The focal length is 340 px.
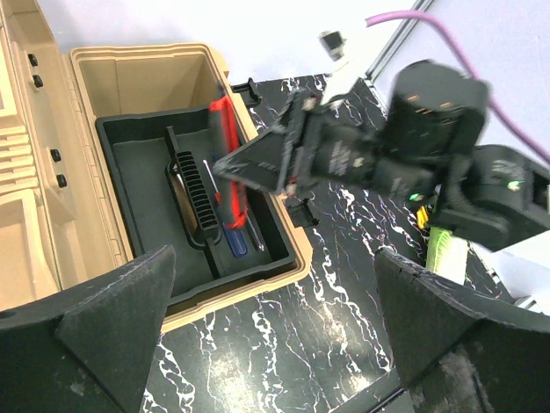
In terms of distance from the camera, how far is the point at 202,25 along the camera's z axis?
637 mm

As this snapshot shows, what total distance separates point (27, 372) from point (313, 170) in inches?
11.19

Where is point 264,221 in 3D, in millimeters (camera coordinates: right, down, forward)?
(-17, 23, 522)

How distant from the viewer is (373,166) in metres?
0.305

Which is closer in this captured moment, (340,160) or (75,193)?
(340,160)

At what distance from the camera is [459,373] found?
0.078 meters

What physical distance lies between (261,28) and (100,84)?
337 millimetres

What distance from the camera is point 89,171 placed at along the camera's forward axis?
429mm

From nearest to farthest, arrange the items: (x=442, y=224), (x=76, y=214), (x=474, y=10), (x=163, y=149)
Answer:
(x=442, y=224)
(x=76, y=214)
(x=163, y=149)
(x=474, y=10)

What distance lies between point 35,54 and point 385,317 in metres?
0.561

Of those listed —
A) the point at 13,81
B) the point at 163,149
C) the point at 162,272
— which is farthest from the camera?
the point at 163,149

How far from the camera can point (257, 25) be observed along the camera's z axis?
694 mm

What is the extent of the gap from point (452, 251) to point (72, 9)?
0.805 metres

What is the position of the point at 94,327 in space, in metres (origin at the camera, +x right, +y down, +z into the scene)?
(-0.046, 0.031, 0.086)

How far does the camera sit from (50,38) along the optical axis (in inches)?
18.95

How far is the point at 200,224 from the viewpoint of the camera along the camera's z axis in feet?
1.507

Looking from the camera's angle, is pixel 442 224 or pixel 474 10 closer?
pixel 442 224

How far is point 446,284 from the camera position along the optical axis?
0.097 meters

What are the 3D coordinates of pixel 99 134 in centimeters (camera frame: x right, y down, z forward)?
(-24.0, -9.8, 46.8)

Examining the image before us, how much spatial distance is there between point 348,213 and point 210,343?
397mm

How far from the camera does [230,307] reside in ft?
1.958

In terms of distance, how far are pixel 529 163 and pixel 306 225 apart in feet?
1.046
